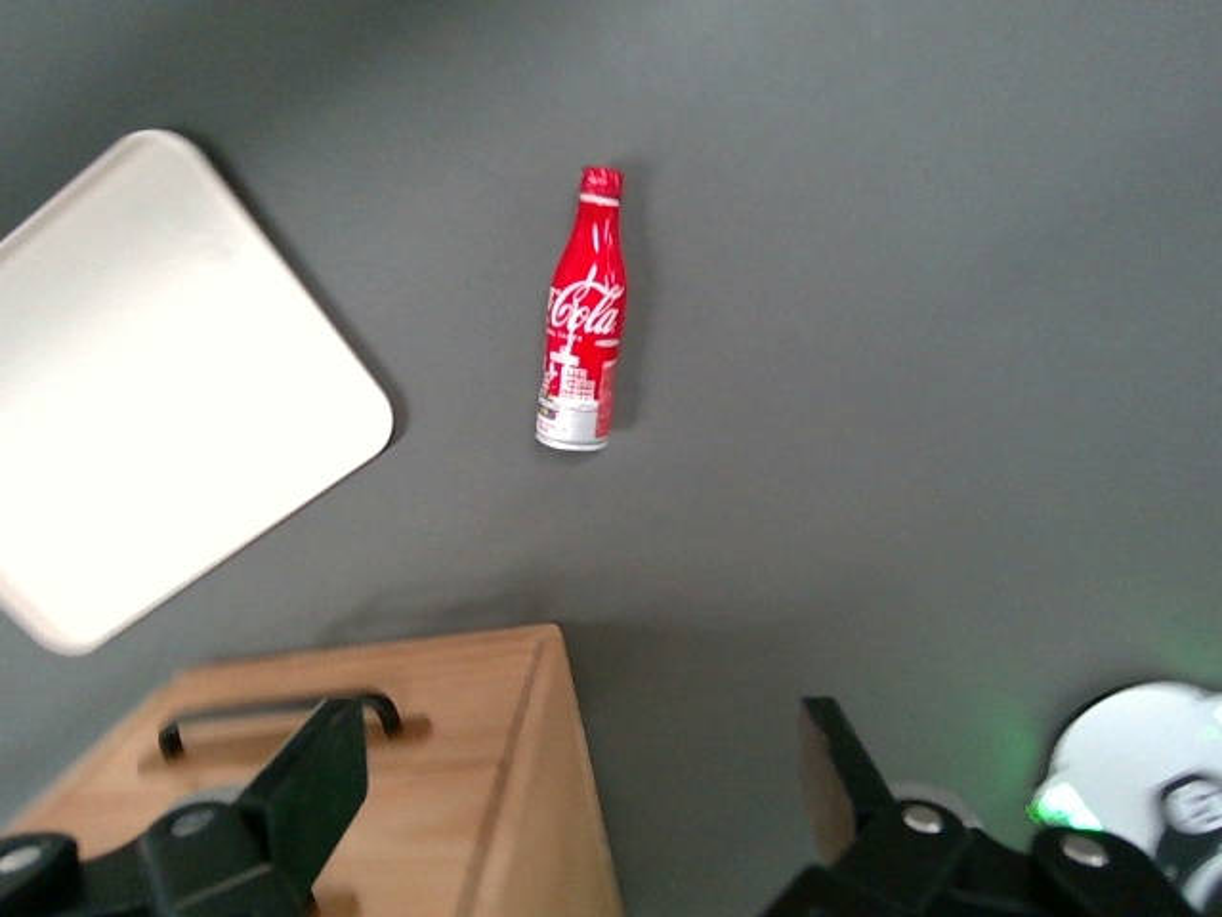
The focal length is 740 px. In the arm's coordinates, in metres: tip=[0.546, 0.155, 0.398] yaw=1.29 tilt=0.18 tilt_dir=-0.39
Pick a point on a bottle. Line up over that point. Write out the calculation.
Bottle: pixel (587, 297)
Where the gripper would land: (617, 370)
Offset right in the picture ≈ -0.017 m
Offset up in the picture ≈ 0.056 m
Picture right, in the arm's axes = (cos(yaw), sin(yaw)) = (cos(1.29), sin(1.29)) = (0.277, 0.961)
Picture up, in the arm's axes = (-sin(yaw), cos(yaw)) = (-0.961, 0.277)
Move = offset right × picture right + offset up × picture up = -0.017 × (0.277, 0.961) + 0.056 × (-0.961, 0.277) = (-0.059, -0.001) m
Goal = tip + move = (0.546, 0.155) + (-0.059, -0.001) = (0.487, 0.154) m
Distance to move = √((-0.059)² + (-0.001)²) = 0.059 m
Lined up already (within 0.02 m)? 0.059 ≥ 0.02, so no
